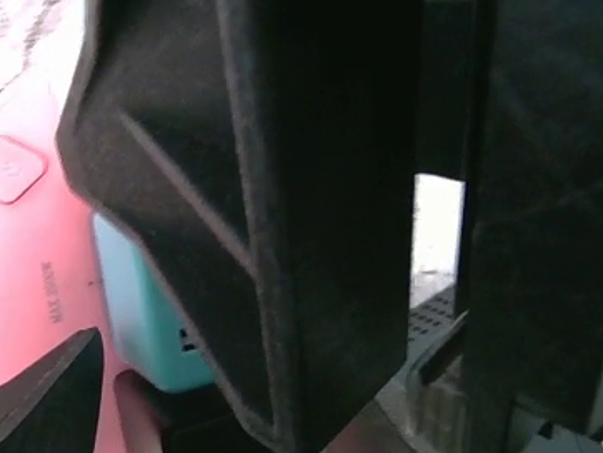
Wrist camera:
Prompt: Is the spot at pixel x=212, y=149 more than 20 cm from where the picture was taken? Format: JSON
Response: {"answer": false}

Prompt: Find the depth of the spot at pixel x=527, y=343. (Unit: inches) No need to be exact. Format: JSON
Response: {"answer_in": 2}

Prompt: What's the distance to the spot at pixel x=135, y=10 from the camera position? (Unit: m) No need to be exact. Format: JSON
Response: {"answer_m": 0.08}

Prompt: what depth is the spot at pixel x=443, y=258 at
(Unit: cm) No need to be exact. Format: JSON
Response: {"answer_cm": 23}

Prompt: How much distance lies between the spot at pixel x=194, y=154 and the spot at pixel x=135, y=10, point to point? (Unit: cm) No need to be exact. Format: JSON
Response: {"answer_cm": 2}

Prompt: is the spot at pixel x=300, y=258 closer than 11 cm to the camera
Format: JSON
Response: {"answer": true}

